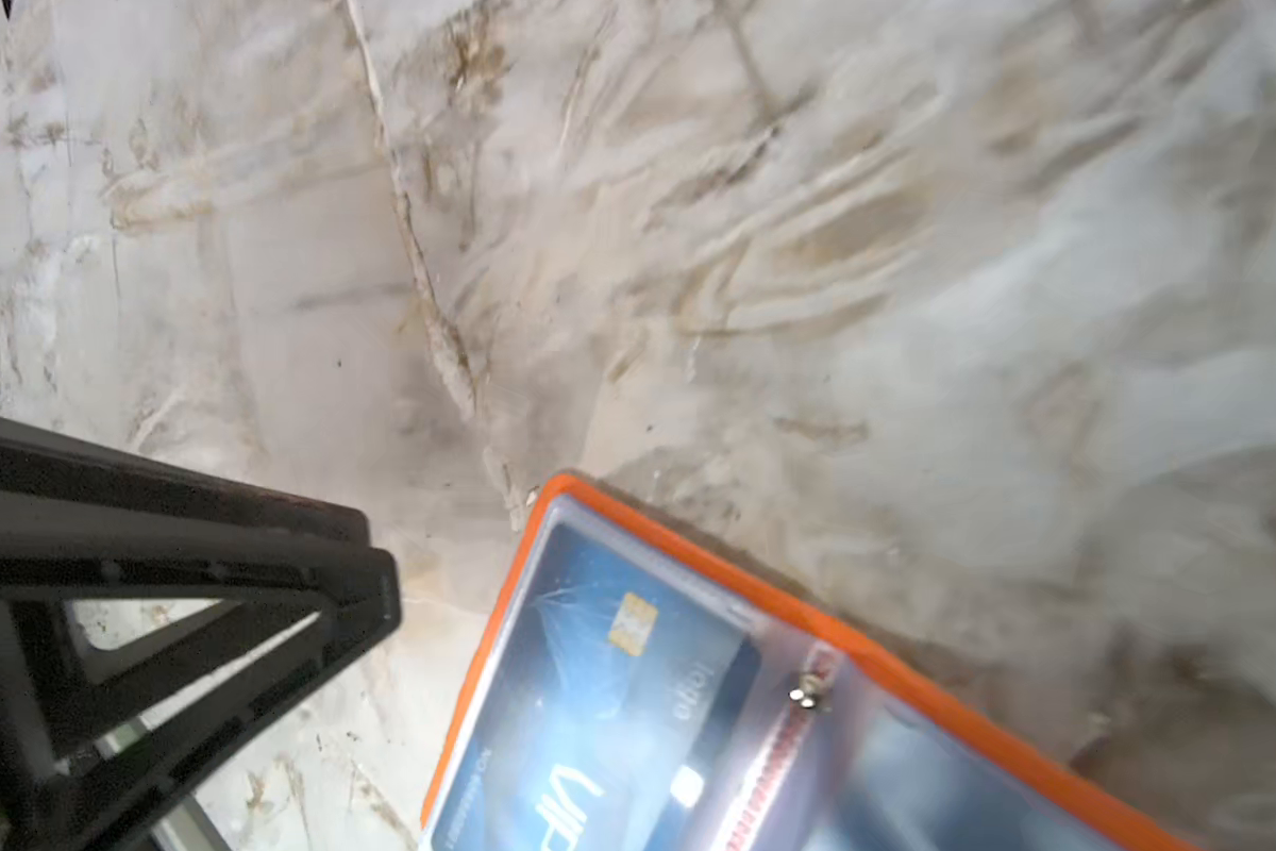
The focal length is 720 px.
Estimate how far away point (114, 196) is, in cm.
30.0
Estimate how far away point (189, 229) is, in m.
0.268
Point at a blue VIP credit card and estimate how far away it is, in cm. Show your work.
Pixel: (620, 682)
Opposite edges: (473, 724), (687, 820)
Size in the image = sqrt((687 - 473)^2 + (820 - 724)^2) = 235 px
Actual size: about 5.4 cm
Depth = focal length * actual size / size in the image = 720 * 5.4 / 235 = 16.5 cm
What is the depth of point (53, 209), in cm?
33.1
